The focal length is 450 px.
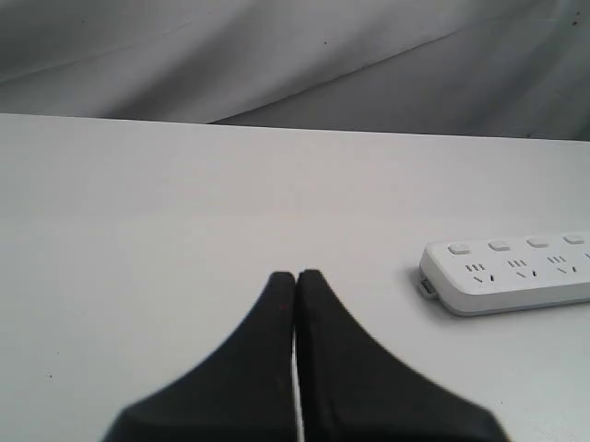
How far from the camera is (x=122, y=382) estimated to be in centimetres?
30.4

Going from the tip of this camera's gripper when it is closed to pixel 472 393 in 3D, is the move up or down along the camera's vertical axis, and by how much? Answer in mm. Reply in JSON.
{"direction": "down", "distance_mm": 104}

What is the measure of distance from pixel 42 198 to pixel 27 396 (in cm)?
24.3

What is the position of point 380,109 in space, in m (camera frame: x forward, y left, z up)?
(1.028, -0.197, 0.207)

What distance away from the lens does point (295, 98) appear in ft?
3.175

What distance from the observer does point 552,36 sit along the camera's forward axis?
1005 mm

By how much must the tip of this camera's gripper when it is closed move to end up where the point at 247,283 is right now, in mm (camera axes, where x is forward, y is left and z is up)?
(275, 41, -40)

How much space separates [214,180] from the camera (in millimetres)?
535

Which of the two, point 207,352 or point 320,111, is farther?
point 320,111

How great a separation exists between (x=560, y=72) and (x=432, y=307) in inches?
36.36

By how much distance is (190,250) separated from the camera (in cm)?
42.6

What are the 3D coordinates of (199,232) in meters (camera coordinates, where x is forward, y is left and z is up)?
(0.450, 0.093, -0.032)

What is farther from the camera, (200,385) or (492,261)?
(492,261)

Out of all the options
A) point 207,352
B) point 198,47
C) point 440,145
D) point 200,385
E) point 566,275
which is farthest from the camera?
point 198,47

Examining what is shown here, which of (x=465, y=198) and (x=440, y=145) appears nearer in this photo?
(x=465, y=198)

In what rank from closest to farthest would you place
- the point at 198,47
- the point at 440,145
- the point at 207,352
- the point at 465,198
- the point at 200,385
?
1. the point at 200,385
2. the point at 207,352
3. the point at 465,198
4. the point at 440,145
5. the point at 198,47

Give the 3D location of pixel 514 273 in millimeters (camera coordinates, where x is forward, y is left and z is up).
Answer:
(393, -191, -62)

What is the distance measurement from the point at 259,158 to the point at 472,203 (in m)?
0.270

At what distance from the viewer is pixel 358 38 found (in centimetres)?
92.1

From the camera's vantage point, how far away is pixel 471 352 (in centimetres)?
35.2

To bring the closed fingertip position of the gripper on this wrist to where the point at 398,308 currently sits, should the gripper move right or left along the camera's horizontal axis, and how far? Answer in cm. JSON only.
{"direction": "right", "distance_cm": 8.7}

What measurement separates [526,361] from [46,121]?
2.092 feet

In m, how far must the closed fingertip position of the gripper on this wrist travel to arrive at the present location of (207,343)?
0.239

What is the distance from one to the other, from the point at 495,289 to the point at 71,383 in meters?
0.322

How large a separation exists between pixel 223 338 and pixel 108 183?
0.260 meters

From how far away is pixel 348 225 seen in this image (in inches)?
19.01

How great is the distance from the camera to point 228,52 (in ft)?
2.898
